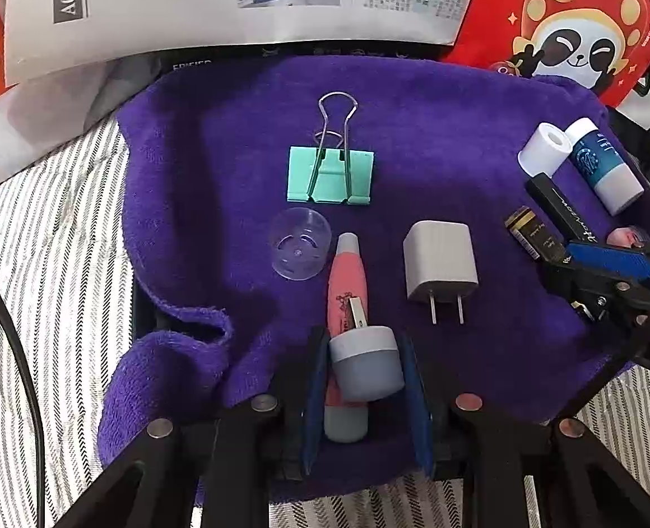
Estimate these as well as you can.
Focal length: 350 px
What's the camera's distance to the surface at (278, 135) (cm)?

18.2

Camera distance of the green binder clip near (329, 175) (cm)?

16.2

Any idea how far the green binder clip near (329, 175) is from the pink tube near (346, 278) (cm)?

5.4

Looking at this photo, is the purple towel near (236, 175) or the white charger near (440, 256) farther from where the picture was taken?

purple towel

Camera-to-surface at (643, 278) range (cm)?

12.3

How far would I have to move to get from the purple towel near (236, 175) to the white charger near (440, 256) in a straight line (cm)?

10.9

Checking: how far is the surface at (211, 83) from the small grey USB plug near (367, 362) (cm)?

16.6

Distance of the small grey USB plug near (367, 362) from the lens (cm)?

10.3

